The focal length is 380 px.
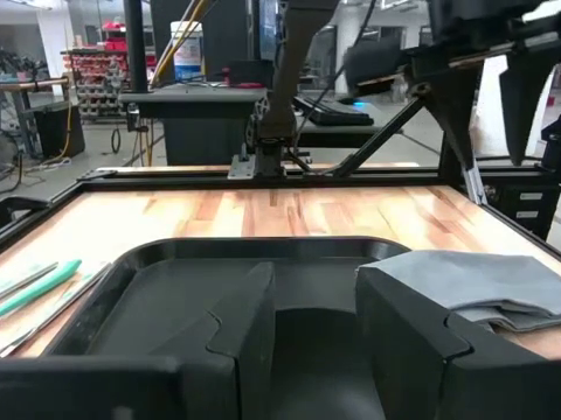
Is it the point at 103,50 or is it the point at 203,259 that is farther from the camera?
the point at 103,50

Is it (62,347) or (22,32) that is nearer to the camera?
(62,347)

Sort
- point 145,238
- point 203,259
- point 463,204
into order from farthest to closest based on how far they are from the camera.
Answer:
point 463,204 > point 145,238 > point 203,259

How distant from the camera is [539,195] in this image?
760 millimetres

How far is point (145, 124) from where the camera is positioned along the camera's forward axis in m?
1.190

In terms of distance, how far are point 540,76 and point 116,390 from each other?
0.977 feet

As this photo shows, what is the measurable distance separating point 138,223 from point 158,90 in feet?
2.328

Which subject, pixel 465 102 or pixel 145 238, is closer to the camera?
pixel 465 102

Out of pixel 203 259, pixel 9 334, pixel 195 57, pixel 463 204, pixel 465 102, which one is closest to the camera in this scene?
pixel 465 102

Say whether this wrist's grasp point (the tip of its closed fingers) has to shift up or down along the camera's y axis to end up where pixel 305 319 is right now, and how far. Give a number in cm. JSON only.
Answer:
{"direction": "down", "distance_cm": 8.5}

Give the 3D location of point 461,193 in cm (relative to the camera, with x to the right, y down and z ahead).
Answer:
(34.4, -3.2, 71.7)

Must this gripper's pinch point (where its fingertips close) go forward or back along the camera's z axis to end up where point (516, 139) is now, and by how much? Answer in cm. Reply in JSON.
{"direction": "forward", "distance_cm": 15.0}

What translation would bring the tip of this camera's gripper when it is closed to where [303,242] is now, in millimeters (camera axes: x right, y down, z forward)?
(19, 21, 379)

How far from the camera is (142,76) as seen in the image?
1.061 meters

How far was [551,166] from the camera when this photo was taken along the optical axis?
0.756 m

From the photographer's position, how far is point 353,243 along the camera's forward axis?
0.484 metres

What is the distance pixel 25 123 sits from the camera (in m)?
3.486

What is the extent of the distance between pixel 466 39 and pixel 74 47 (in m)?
5.572

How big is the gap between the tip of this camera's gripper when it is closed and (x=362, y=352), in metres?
0.245

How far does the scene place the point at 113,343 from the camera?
33.7 cm

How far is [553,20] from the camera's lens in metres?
0.240

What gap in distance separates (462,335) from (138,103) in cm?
112.2

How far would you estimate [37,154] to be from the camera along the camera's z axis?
3577 millimetres

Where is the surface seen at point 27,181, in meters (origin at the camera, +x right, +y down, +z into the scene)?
(-2.119, -0.240, 3.149)

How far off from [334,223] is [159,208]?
0.295 metres

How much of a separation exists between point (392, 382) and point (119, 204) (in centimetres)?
65.7

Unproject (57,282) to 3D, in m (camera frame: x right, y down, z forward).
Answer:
(-0.255, 0.084, 0.429)
